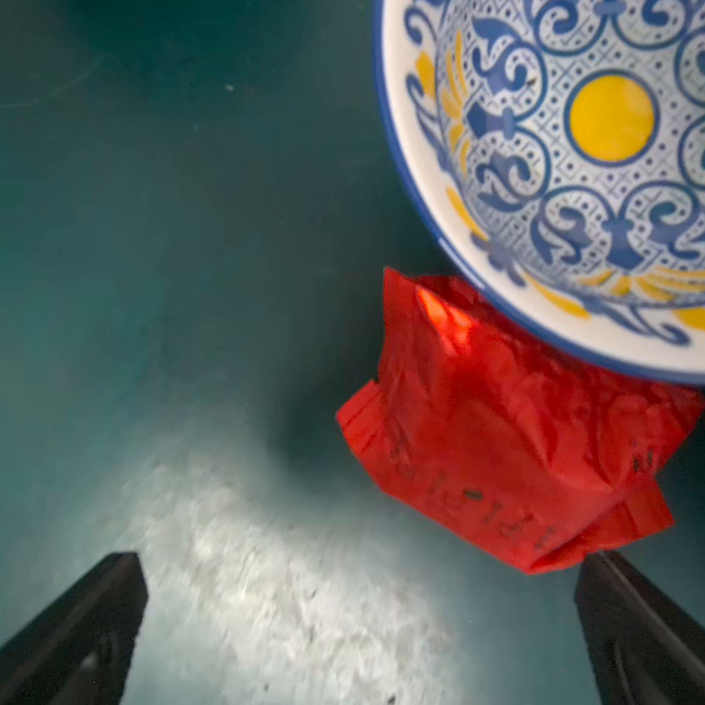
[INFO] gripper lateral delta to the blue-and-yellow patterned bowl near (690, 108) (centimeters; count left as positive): -9.2
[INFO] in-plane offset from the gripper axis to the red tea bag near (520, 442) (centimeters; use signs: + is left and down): (-3.9, -2.1)
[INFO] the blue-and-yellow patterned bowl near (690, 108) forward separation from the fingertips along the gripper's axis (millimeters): 72
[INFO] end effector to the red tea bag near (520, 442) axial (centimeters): 1.9
